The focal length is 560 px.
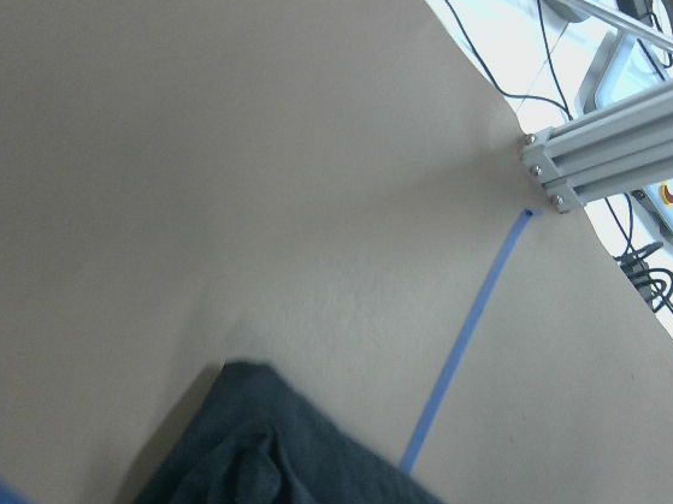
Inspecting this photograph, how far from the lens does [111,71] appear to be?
0.284m

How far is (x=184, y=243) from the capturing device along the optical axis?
287 mm

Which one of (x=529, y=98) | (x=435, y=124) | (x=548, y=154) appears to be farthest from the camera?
(x=529, y=98)

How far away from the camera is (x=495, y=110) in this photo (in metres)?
0.452

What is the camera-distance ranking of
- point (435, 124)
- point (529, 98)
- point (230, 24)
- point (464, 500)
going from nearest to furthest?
point (230, 24), point (464, 500), point (435, 124), point (529, 98)

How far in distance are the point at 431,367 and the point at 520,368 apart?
0.090 meters

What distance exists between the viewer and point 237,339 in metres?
0.291

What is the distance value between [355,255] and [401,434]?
0.111 meters

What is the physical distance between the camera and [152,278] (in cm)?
27.4

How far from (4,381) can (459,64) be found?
0.370 meters

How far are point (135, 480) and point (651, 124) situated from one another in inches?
14.99

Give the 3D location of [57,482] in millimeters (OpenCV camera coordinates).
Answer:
(-116, 96, 235)

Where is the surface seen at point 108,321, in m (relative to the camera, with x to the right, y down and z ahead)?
(-0.104, 0.032, 0.260)

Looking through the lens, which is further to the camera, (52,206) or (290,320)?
(290,320)

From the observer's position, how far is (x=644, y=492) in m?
0.466

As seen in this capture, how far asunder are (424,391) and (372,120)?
18.0 cm

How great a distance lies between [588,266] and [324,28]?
30.1cm

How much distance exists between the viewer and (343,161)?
13.98 inches

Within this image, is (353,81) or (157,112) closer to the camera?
(157,112)

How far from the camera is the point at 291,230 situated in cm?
32.3

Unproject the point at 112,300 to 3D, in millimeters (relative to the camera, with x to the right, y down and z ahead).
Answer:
(-104, 22, 262)

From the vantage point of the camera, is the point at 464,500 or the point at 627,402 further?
the point at 627,402

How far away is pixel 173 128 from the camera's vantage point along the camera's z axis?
0.973 ft
